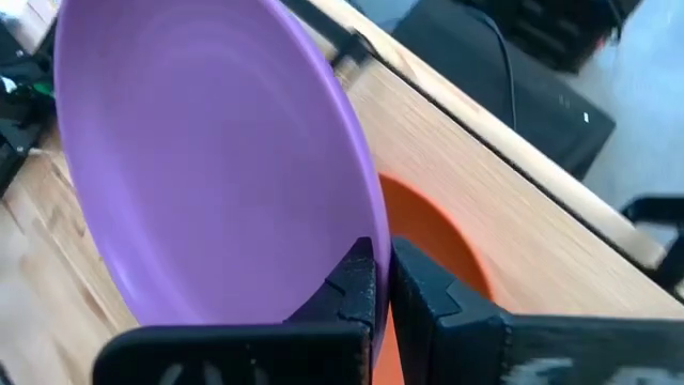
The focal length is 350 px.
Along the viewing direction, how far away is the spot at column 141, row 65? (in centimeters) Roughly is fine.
16 centimeters
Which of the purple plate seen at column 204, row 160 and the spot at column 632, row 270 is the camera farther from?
the spot at column 632, row 270
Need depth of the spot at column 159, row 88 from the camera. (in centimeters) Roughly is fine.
16 centimeters
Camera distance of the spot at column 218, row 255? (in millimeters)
166 millimeters
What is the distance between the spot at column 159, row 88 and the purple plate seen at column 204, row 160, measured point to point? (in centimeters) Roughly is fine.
4 centimeters
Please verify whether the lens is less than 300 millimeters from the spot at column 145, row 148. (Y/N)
Y
